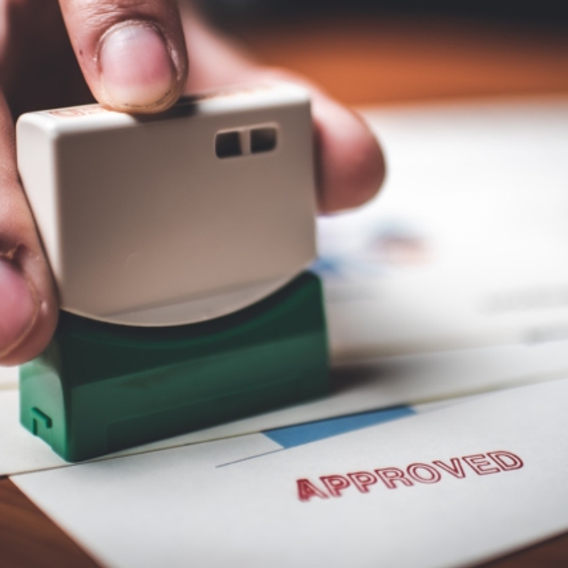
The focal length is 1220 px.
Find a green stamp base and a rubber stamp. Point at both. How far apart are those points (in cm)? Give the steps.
Green stamp base: pixel (173, 373), depth ≈ 19.9 cm
Rubber stamp: pixel (174, 268), depth ≈ 19.8 cm
Difference in the image plane ≈ 1.7 cm
Depth difference = 19.9 − 19.8 = 0.1 cm
Distance = √(difference in the image plane² + depth difference²) = √(1.7² + 0.1²) = 1.7 cm
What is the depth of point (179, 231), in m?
0.20
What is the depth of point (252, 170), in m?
0.20
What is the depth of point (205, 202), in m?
0.20
